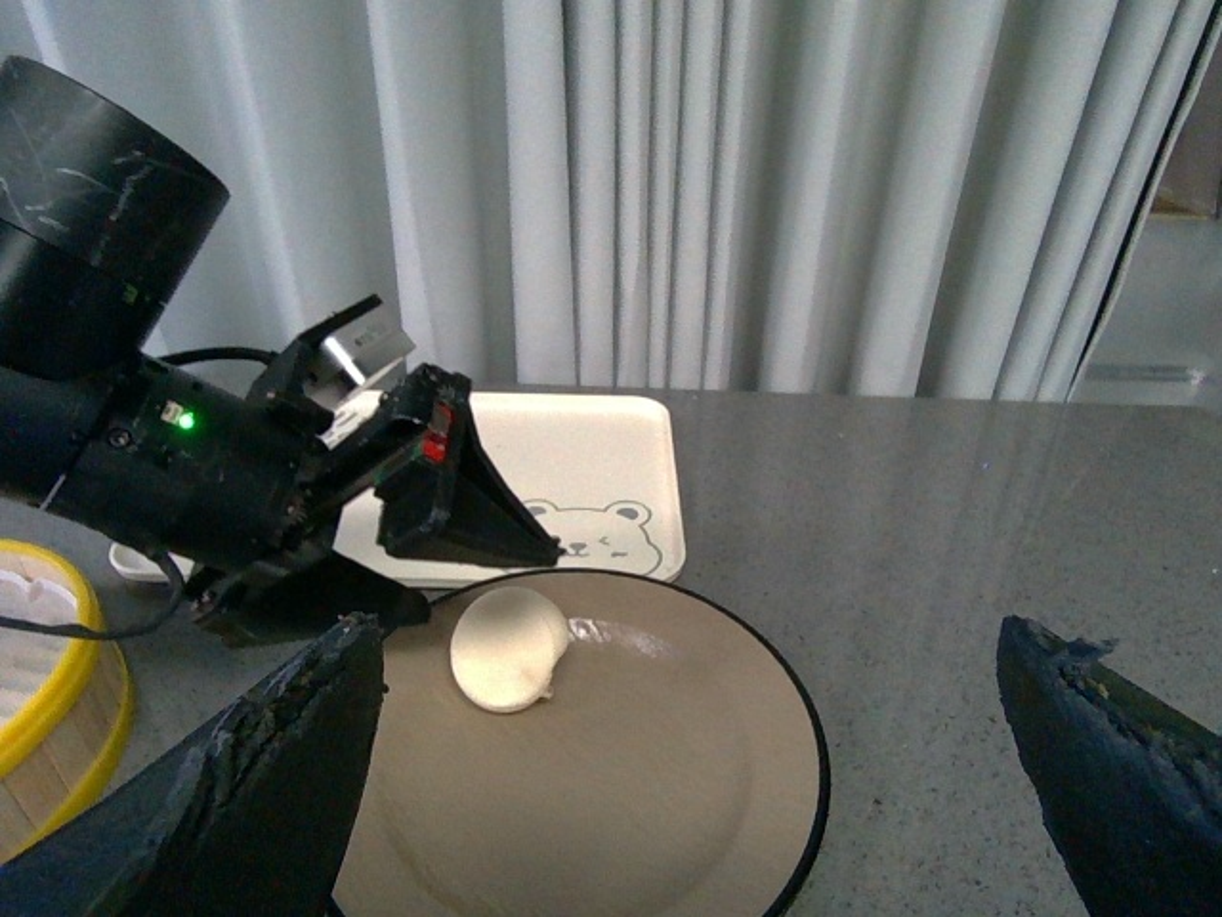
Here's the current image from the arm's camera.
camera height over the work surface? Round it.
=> Around 12 inches.
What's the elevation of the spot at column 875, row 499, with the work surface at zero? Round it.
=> Around 0 inches.
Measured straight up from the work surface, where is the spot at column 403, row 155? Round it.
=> Around 9 inches.
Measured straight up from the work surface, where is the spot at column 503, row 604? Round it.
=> Around 2 inches.
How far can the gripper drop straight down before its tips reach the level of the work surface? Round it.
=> Around 9 inches.
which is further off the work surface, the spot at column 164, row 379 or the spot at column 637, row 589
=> The spot at column 164, row 379.
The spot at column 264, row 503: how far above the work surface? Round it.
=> Around 6 inches.
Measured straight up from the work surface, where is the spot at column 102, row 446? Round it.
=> Around 7 inches.
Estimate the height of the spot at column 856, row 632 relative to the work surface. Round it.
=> Around 0 inches.
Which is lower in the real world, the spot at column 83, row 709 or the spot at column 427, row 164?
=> The spot at column 83, row 709.
